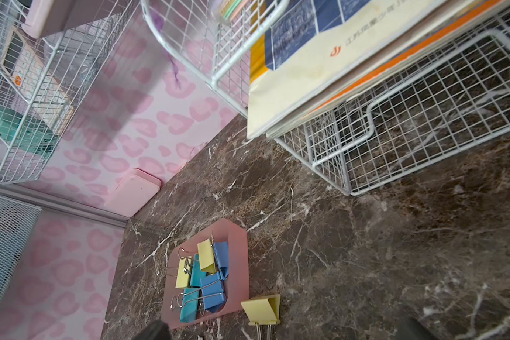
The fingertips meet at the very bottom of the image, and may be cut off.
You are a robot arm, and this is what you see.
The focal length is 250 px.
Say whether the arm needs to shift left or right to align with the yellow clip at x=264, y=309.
left
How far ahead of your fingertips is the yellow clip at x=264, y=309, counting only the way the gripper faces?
roughly 0.156 m
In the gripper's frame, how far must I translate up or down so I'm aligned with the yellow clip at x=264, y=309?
down by 0.174 m
